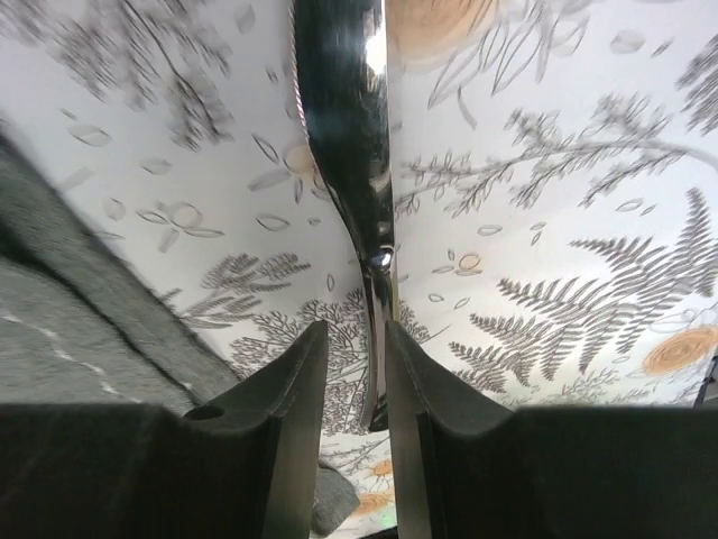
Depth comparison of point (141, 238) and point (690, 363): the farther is point (690, 363).
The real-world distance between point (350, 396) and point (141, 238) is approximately 11.7 centimeters.
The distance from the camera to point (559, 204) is 14.7 centimeters.
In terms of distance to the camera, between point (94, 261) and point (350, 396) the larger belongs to point (350, 396).
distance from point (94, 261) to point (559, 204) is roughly 14.5 centimeters
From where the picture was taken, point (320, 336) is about 12.7 centimeters away.
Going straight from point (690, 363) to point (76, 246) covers 30.1 centimeters.
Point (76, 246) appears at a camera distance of 12.0 centimeters.
